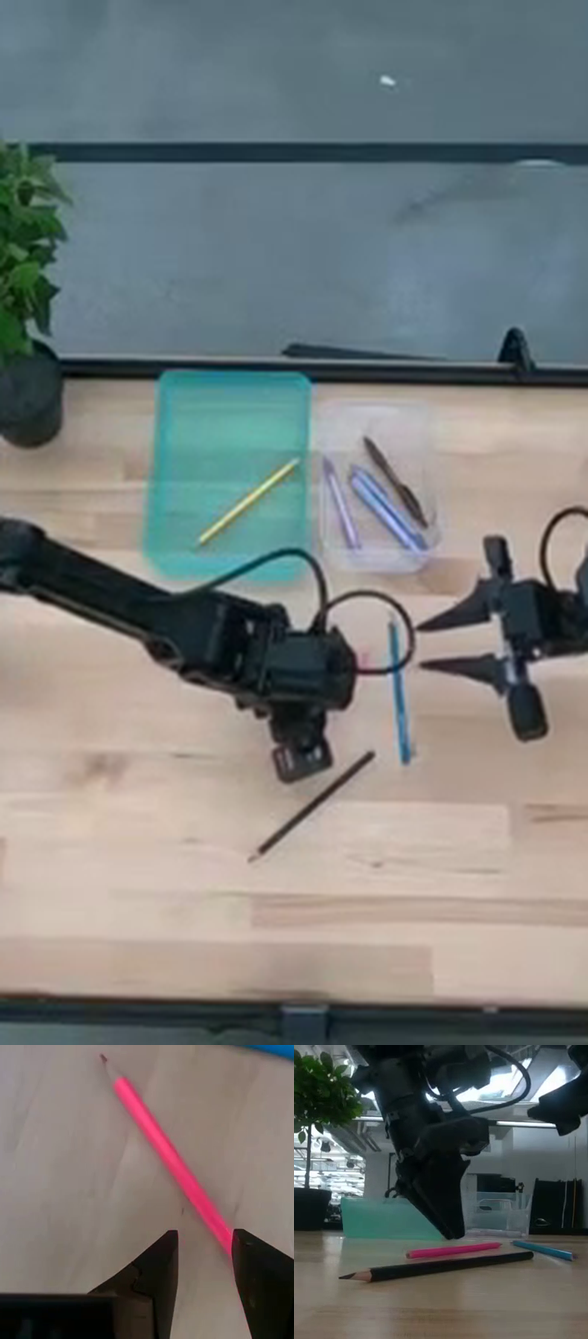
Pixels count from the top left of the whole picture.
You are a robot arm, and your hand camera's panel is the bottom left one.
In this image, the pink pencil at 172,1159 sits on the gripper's left.
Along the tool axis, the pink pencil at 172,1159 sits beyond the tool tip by 1.9 cm.
